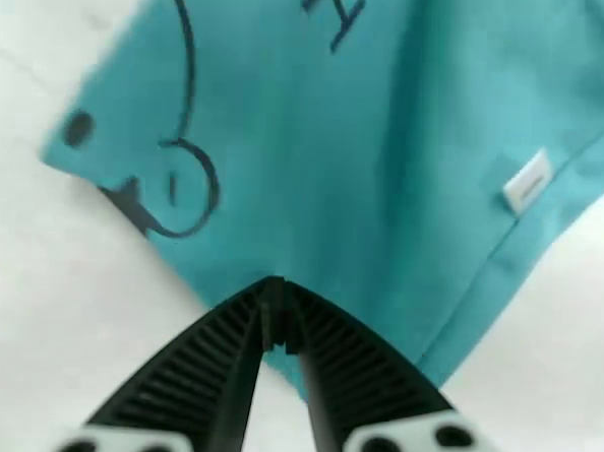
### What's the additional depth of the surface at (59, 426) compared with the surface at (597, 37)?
0.042 m.

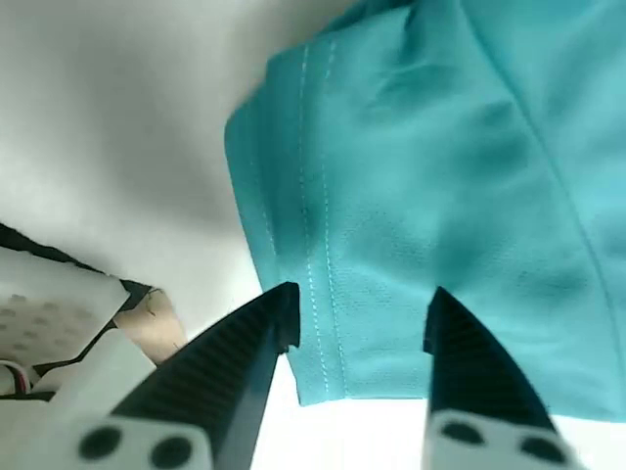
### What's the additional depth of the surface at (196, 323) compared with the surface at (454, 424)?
0.080 m.

